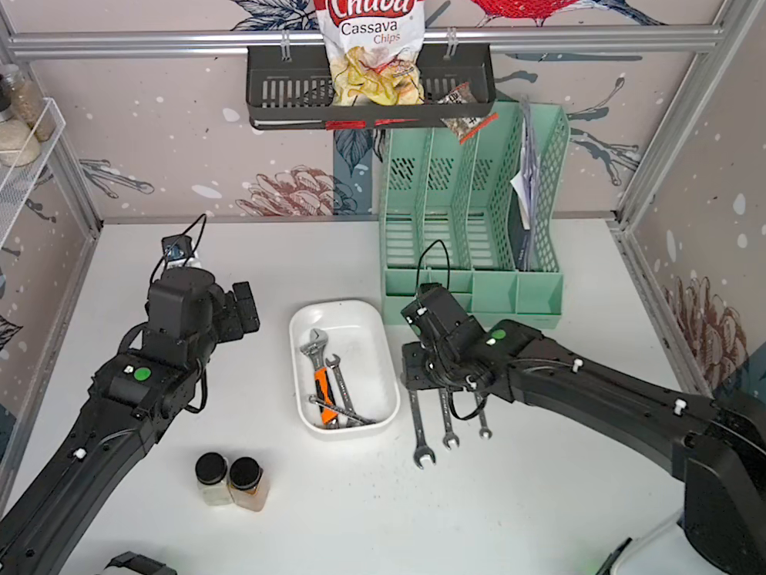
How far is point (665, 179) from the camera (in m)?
1.156
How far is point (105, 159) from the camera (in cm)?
117.1
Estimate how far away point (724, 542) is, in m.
0.451
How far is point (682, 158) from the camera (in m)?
1.105
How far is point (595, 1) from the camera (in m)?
0.940
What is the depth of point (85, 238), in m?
1.266
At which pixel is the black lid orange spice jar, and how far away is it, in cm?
(248, 487), 77.4 cm
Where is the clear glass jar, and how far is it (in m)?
(26, 99), 0.864 m
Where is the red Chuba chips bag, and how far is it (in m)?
(369, 4), 0.819 m
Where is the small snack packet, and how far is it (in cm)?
(463, 127), 91.5 cm
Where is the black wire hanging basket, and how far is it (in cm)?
(287, 85), 96.5 cm
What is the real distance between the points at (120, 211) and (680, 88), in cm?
115.8
